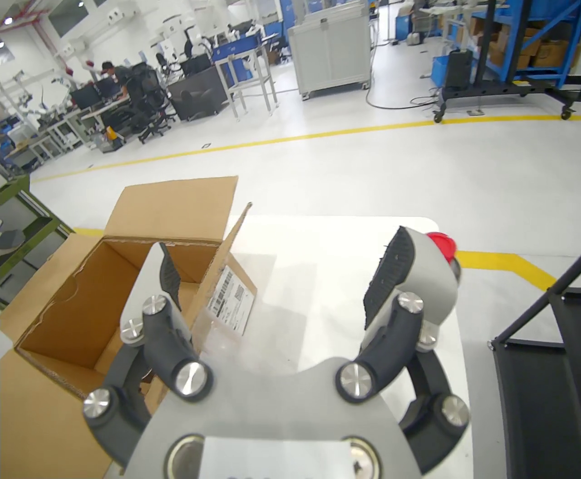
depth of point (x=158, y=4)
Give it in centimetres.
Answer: About 418.0cm
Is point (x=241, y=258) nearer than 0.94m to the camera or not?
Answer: Yes
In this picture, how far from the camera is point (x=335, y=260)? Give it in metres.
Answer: About 0.442m
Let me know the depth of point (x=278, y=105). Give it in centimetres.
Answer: About 342.3cm
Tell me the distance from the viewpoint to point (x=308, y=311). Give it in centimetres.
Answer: About 38.8cm
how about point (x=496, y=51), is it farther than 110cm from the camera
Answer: Yes
